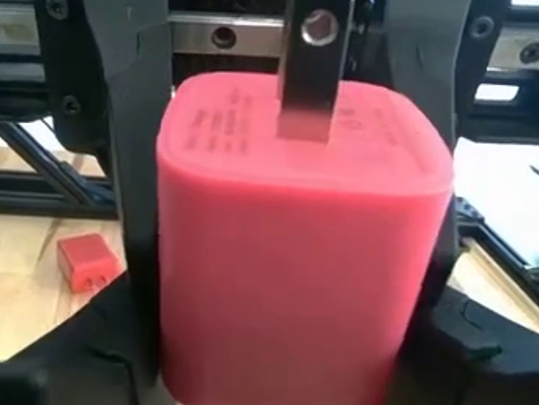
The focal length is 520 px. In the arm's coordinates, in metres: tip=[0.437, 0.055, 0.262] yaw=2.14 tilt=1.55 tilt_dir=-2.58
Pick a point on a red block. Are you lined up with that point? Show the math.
Red block: pixel (87, 259)
Going straight down, the gripper lands: below the picture
Error right in the picture ≈ -0.119 m
Error up in the picture ≈ 0.326 m
Picture right, in the arm's axes = (cos(yaw), sin(yaw)) = (cos(2.14), sin(2.14)) = (-0.539, 0.842)
Picture up, in the arm's axes = (-sin(yaw), cos(yaw)) = (-0.842, -0.539)
Move = error right × picture right + error up × picture up = -0.119 × (-0.539, 0.842) + 0.326 × (-0.842, -0.539) = (-0.210, -0.276) m
Target = tip + move = (0.437, 0.055) + (-0.210, -0.276) = (0.227, -0.221) m
Length of the move = √((-0.210)² + (-0.276)²) = 0.347 m
Lined up (within 0.02 m)? 0.347 ≥ 0.02, so no
